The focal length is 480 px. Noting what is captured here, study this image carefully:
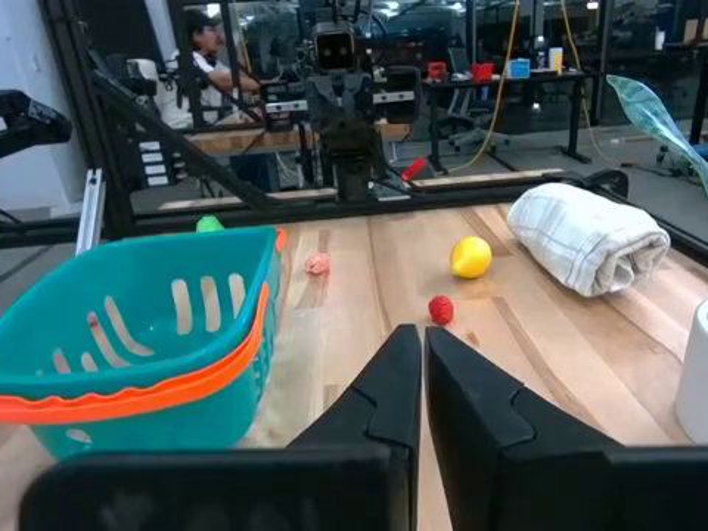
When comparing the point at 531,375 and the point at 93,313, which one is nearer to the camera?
the point at 531,375

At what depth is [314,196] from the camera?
0.800 meters

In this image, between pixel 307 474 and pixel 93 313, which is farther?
pixel 93 313

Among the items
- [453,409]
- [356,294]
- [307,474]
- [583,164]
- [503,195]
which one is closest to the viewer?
[307,474]

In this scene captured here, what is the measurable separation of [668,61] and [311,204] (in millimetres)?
5118

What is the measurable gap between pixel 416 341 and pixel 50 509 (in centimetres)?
6.7

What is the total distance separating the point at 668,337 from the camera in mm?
383

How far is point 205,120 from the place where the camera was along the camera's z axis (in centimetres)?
210.6

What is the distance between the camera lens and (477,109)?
456.3 centimetres

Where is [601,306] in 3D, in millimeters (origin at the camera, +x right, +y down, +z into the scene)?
(235, 39, 440)

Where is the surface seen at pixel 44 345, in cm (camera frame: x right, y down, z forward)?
(-20.6, 5.4, 33.5)

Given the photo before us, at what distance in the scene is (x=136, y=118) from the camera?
2.272 feet

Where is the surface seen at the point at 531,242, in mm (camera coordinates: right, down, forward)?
(202, -26, 531)

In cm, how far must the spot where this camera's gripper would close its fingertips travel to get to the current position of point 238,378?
20.7

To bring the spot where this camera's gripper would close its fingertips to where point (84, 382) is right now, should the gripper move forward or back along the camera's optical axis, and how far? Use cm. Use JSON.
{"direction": "forward", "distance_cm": 14.5}

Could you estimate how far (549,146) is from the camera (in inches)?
187.74

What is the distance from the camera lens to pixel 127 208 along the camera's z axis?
2.447ft

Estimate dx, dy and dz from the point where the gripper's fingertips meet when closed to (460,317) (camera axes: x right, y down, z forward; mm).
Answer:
(83, 31, 339)

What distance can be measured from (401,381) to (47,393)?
0.246 metres

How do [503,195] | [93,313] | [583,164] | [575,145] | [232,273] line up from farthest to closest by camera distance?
[575,145] → [583,164] → [503,195] → [232,273] → [93,313]

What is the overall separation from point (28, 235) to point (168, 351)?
0.484 meters

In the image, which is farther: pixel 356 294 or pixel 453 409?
pixel 356 294

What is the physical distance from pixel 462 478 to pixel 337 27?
21.02 inches

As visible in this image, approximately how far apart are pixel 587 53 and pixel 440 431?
5.246m

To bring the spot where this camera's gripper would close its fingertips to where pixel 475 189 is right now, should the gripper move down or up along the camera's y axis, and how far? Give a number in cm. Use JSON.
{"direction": "up", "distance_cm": 14.4}

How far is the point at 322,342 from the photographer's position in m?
0.432

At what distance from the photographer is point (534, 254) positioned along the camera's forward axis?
1.725ft
